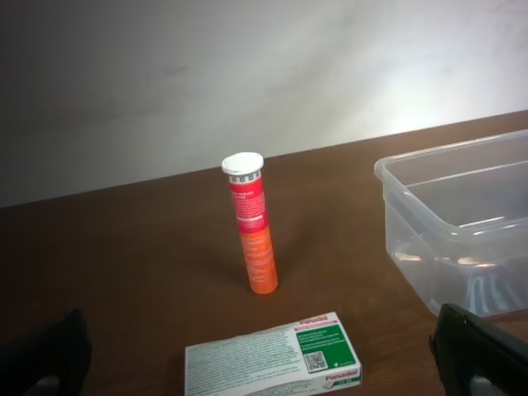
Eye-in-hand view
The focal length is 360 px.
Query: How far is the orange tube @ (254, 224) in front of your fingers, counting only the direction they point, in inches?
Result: Approximately 7.7 in.
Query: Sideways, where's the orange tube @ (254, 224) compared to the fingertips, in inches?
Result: Probably 0.3 in left.
